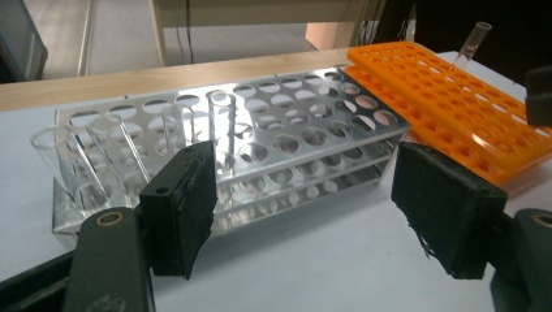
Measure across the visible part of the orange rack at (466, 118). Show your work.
Actual size ~ 24.5 cm
Edge pixels: (350, 48), (538, 161)
Size in pixels = sqrt((538 - 350)**2 + (161 - 48)**2) = 219 px
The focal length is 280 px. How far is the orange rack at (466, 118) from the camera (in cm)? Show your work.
Distance = focal length * actual size / size in pixels = 280 * 24.5 / 219 = 31.3 cm
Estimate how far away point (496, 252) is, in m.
0.068
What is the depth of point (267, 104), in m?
0.223
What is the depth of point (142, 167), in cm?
16.5
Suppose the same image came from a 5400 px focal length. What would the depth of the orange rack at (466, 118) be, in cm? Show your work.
Distance = focal length * actual size / size in pixels = 5400 * 24.5 / 219 = 604.1 cm
